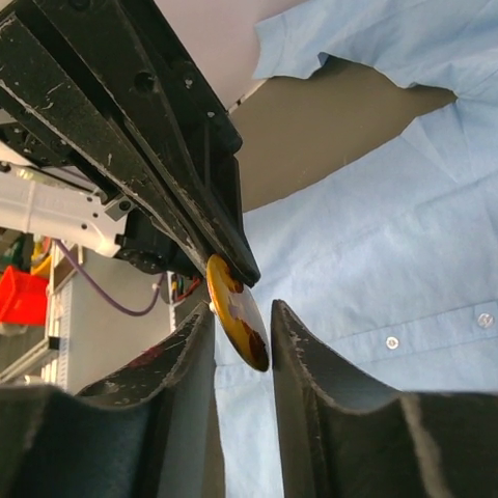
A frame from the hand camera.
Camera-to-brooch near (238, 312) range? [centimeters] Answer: 12.7 centimetres
